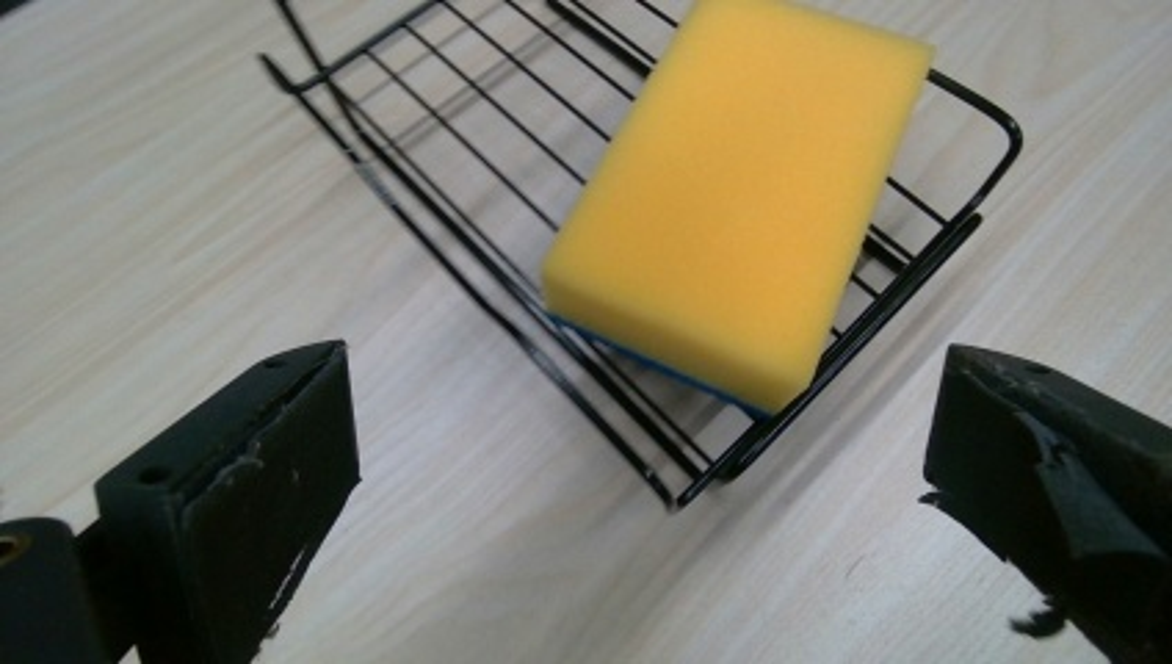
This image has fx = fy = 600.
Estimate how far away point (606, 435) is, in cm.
19.6
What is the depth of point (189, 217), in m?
0.236
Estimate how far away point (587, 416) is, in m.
0.199
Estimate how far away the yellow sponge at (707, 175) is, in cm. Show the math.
Physical span ~ 6.7 cm
Edge pixels: (614, 140), (864, 235)
Apparent span = sqrt((864 - 614)**2 + (235 - 140)**2) = 267 px
Depth = focal length * physical span / apparent span = 600 * 6.7 / 267 = 15.1 cm
